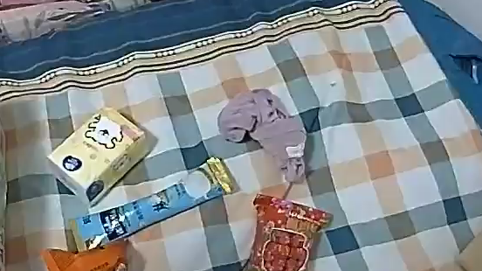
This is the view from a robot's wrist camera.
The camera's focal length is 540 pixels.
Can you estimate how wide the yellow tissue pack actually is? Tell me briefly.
10.1 centimeters
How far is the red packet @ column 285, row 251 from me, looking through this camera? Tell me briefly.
Somewhere near 52.5 centimeters.
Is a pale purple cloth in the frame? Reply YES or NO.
YES.
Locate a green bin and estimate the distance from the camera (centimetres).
I'd need a view that shows the green bin, and this one doesn't.
